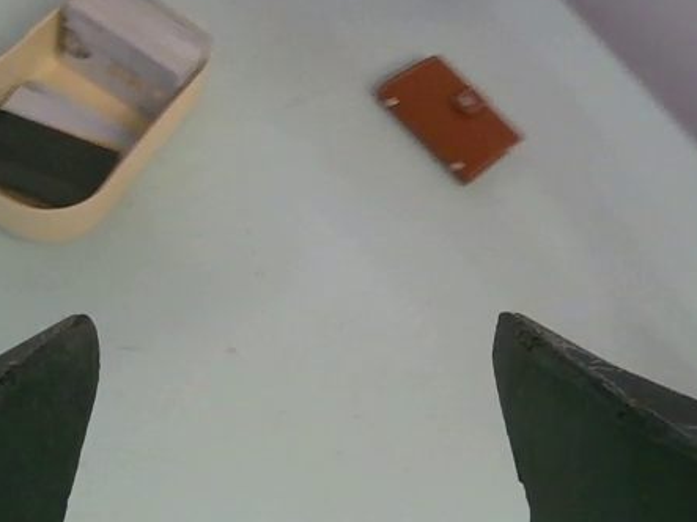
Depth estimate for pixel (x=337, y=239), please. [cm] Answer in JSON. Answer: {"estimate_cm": 46.8}
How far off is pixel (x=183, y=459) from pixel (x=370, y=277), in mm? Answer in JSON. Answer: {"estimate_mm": 174}
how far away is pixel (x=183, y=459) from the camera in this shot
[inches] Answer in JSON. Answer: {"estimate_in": 14.2}
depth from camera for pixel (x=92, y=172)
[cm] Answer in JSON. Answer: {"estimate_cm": 40.3}
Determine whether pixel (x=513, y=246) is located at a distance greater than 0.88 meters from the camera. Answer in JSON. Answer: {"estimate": false}
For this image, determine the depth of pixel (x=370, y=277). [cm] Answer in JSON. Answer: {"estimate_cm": 46.3}
